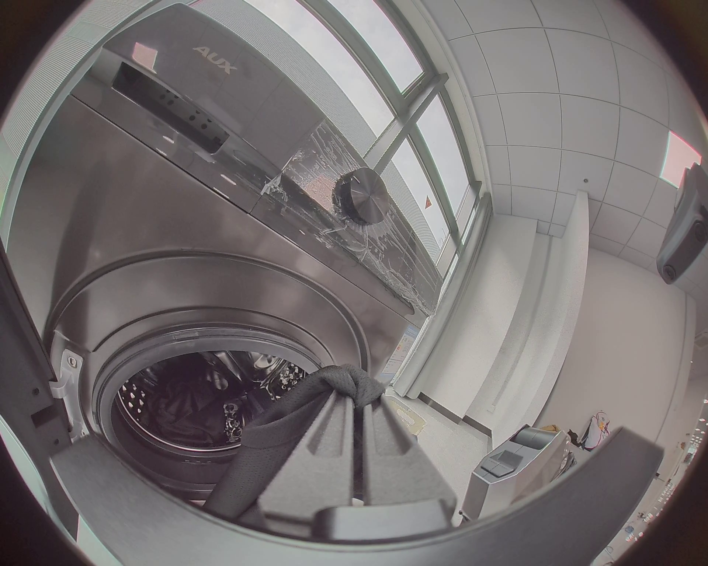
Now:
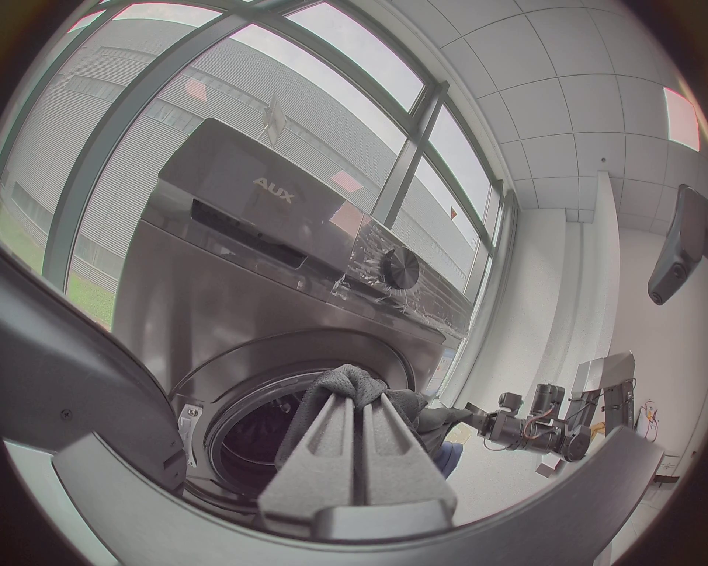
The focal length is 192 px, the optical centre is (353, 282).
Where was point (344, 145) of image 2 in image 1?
[327, 109]
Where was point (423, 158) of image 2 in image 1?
[406, 140]
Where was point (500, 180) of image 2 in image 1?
[478, 181]
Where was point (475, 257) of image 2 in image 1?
[443, 250]
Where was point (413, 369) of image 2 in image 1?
[368, 343]
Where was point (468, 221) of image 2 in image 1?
[441, 214]
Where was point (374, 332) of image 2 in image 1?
[318, 279]
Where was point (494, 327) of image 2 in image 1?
[452, 322]
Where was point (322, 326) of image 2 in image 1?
[240, 252]
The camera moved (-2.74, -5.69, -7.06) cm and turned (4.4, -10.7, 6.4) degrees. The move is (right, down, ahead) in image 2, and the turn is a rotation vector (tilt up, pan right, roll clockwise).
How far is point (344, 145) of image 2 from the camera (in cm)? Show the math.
Same point in image 1: (327, 109)
Lens distortion: too large to triangulate
Estimated depth ≈ 98.7 cm
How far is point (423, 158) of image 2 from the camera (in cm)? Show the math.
Same point in image 1: (406, 140)
Lens distortion: too large to triangulate
Estimated depth ≈ 128.9 cm
